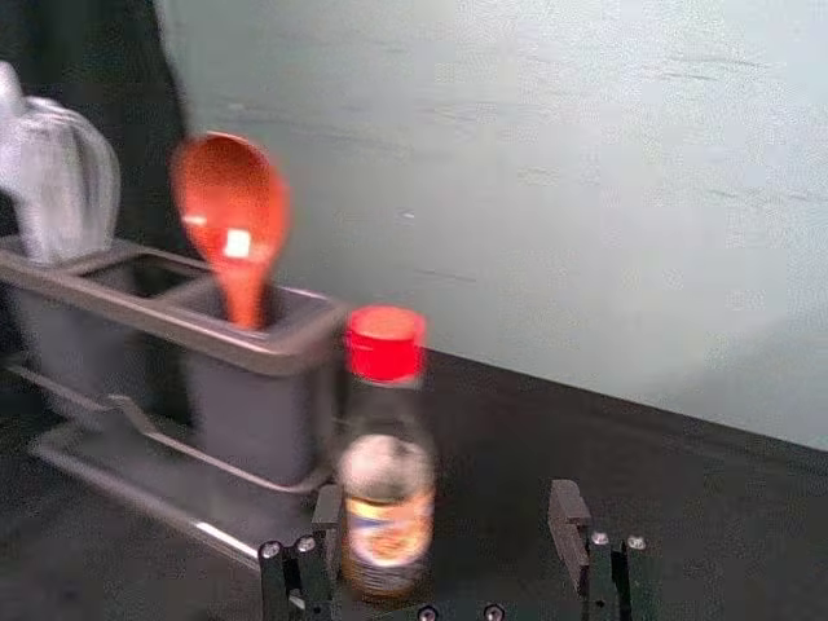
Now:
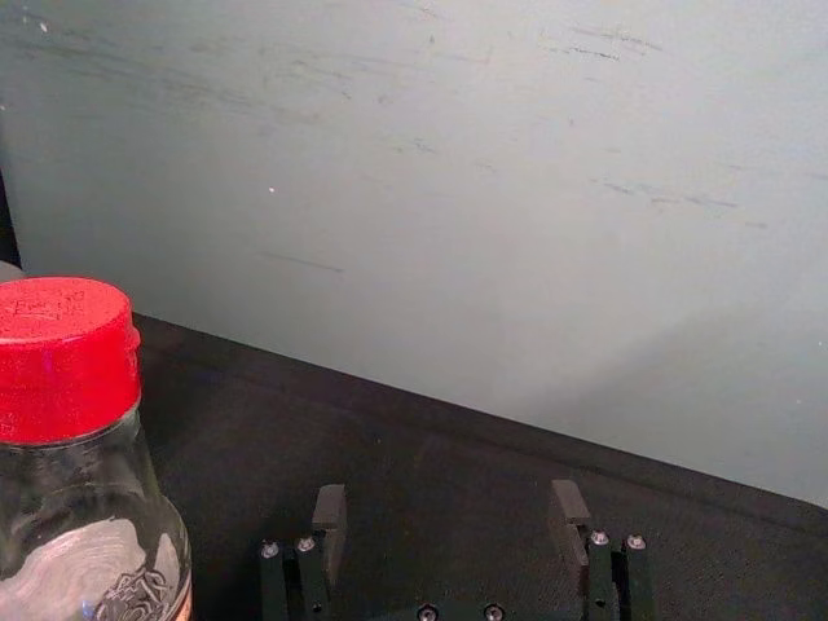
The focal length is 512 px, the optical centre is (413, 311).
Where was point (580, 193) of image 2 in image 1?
[686, 201]
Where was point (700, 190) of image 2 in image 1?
[809, 190]
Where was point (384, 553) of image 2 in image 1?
[527, 488]
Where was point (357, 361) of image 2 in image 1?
[485, 357]
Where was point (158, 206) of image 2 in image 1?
[318, 234]
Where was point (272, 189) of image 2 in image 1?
[409, 215]
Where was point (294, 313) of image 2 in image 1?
[430, 318]
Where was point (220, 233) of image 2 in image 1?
[368, 253]
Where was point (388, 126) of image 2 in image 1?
[507, 156]
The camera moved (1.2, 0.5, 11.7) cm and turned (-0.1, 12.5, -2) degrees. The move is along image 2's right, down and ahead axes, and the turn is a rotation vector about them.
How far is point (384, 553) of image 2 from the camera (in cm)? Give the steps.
In image 1: (527, 488)
Lens distortion: small
Corrected for the turn = (527, 488) rotated by (0.1, -12.5, 2) degrees = (407, 485)
Parallax in y = 485 - 553 = -68 px
Pixels from centre = 485 - 311 = 174 px
Depth = (focal length * move down - pixels from centre * move ahead) / parallax = (512 * 0.5 - 174 * 11.7) / (-68) = (256 - 2035.8) / (-68) = -1779.8 / (-68) = 26.2 cm
